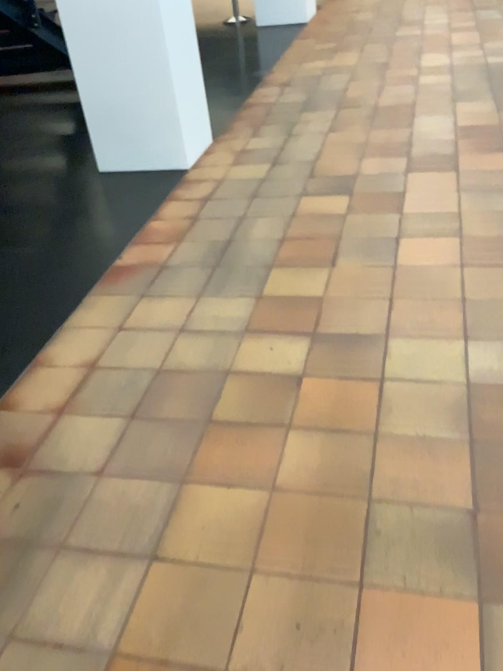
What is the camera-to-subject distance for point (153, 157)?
12.7ft

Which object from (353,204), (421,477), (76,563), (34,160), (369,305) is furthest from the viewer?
(34,160)

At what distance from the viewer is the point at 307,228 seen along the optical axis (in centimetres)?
305

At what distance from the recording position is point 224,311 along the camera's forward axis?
8.28 ft

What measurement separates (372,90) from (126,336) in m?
3.35

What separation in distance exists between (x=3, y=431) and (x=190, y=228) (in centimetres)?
149

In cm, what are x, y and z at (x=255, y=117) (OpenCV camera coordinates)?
(3, -153, 469)

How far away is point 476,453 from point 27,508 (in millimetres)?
1220

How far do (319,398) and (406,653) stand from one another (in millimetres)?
835

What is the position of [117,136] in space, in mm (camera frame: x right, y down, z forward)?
(-788, -1166, 3906)

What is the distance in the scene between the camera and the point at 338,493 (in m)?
1.71

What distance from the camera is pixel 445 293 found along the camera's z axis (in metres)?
2.46

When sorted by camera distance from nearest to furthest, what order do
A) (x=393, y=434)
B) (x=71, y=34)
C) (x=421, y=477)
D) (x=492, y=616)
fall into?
1. (x=492, y=616)
2. (x=421, y=477)
3. (x=393, y=434)
4. (x=71, y=34)

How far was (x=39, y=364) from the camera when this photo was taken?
2.37 meters

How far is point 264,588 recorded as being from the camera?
1491mm

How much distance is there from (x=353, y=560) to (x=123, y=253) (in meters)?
1.97

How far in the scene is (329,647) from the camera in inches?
53.4

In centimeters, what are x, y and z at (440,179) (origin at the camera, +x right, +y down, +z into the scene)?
(95, -79, 336)

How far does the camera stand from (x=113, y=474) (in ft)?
6.08

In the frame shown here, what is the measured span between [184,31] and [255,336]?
7.23ft

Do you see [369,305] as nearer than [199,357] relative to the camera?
No

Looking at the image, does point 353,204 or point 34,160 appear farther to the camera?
point 34,160

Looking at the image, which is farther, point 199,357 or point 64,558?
point 199,357
